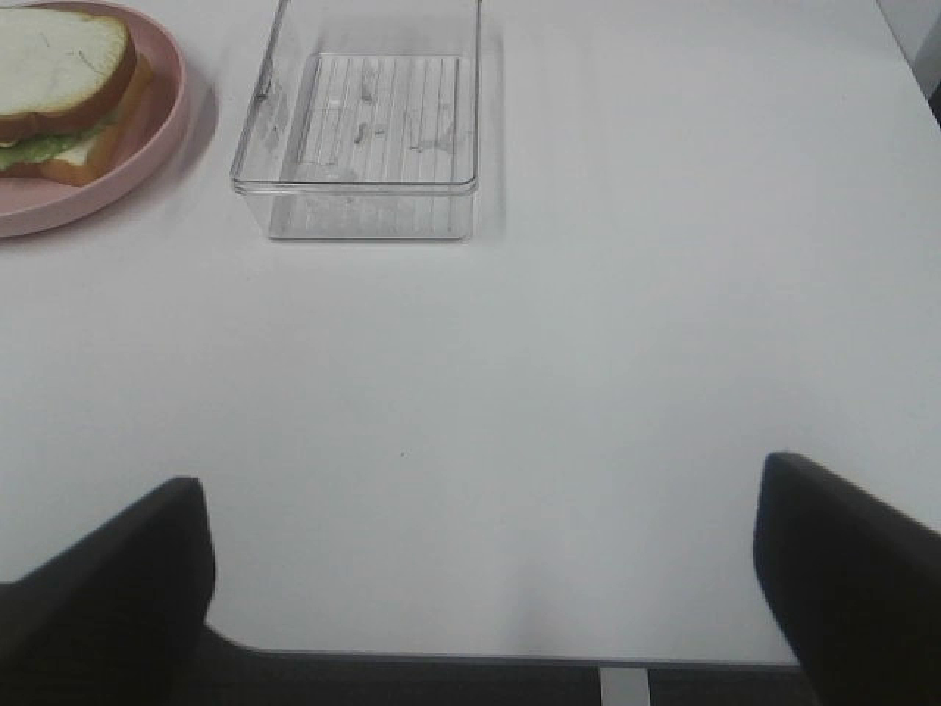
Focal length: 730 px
How far is it, along the gripper's heading, from the fingertips to the sandwich near (x=66, y=91)?
0.36 m
In the tool frame, what is the left/right and up/down move toward the sandwich near (x=66, y=91)?
0.23 m left, 0.05 m up
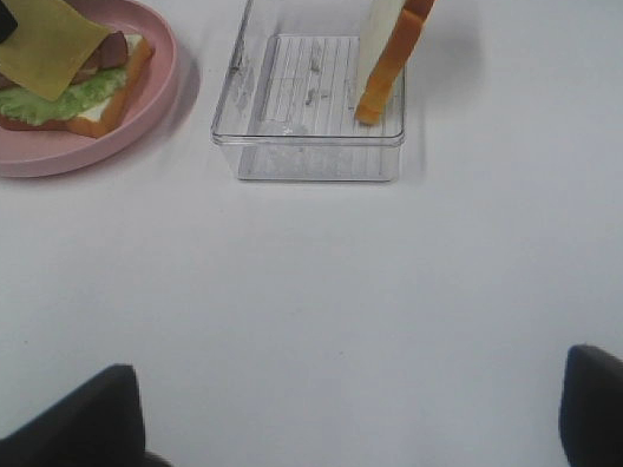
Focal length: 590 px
How far is it, along the gripper's heading, from the fingertips to the leaning bread near (x=393, y=30)?
0.31 m
In the tool frame, what is the left/right and up/down move toward the plate near (x=165, y=94)?
0.13 m left, 0.02 m up
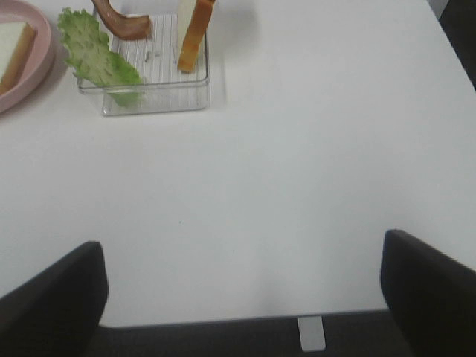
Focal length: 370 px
How far is it, along the gripper's heading, from the fingertips to the bacon strip?
0.40 m
In the tool frame, what is the left/right and up/down move toward the bacon strip?
0.13 m left, 0.07 m up
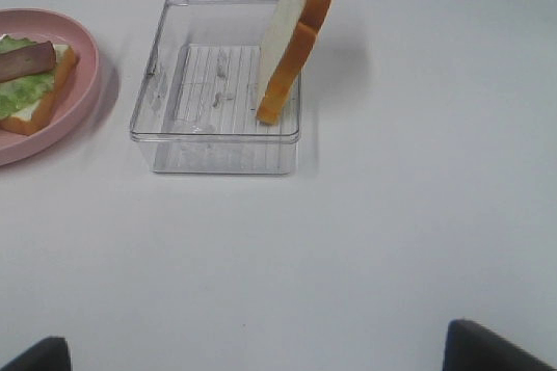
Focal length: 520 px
How far is it, along the gripper's heading, from the fingertips to the top bread slice near (x=284, y=62)?
0.32 m
In the tool frame, what is the left/right and up/down move toward the pink plate near (x=88, y=94)?
0.13 m left, 0.02 m up
